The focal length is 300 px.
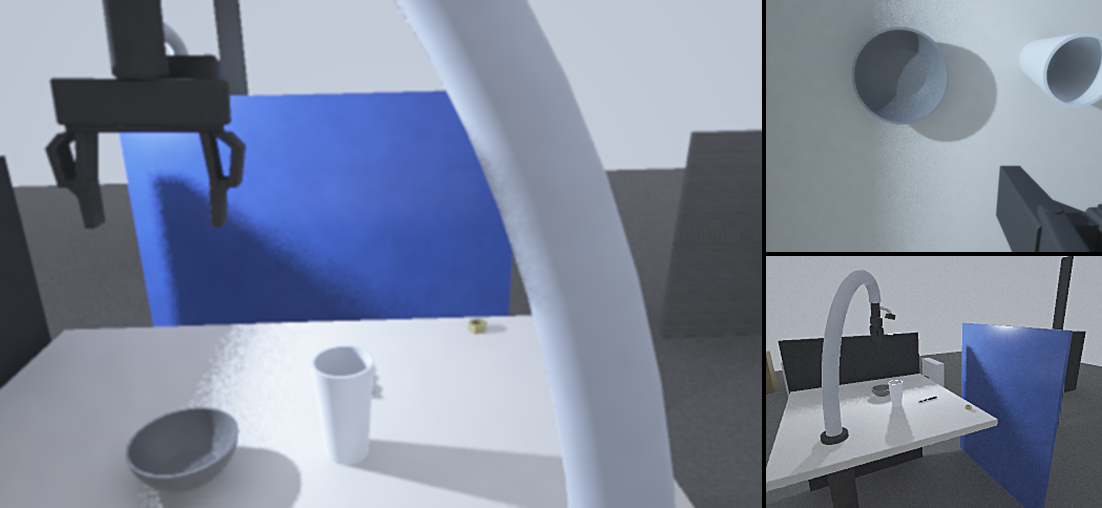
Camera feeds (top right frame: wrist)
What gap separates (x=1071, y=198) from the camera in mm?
435

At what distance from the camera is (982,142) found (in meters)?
0.407

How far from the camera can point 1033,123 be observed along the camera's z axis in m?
0.399

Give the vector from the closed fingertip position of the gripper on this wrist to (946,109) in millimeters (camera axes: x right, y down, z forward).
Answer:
(38, -49, 270)

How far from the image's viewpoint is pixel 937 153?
0.411 metres

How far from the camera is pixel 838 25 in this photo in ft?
1.177

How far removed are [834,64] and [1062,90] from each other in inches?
10.51

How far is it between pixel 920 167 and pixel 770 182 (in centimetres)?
21.5

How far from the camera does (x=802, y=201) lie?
17.04 inches

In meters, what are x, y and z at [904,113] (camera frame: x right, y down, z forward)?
(-0.036, -0.015, 0.369)

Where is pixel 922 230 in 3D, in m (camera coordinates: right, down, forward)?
(-0.018, 0.155, 0.450)

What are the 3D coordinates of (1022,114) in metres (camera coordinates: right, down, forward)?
(0.115, -0.015, 0.396)

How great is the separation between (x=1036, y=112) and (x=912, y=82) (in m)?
0.165

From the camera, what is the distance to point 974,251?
462 millimetres

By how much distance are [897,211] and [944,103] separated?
0.174 m

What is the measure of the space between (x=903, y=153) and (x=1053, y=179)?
0.695ft

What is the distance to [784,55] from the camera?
0.369m

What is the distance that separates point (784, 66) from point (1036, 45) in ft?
0.986

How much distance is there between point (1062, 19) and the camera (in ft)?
1.181

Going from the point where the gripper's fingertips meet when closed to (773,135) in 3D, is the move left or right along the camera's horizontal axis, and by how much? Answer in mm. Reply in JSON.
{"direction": "left", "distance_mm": 194}
